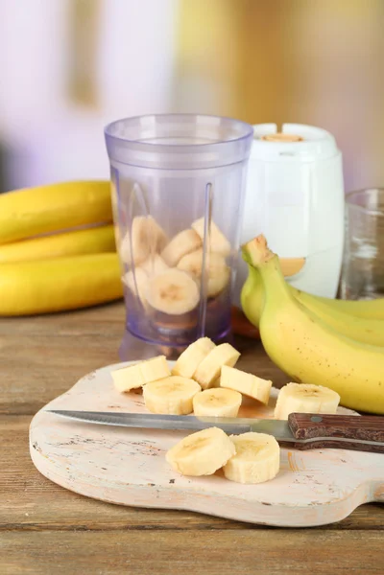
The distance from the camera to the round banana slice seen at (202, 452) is 59.0 centimetres.
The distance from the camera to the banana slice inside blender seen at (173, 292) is 72.5 centimetres.
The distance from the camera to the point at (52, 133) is 94.6 centimetres.
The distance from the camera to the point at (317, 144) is 76.0 centimetres.
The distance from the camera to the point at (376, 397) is 66.7 centimetres.
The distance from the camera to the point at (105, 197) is 86.5 centimetres.
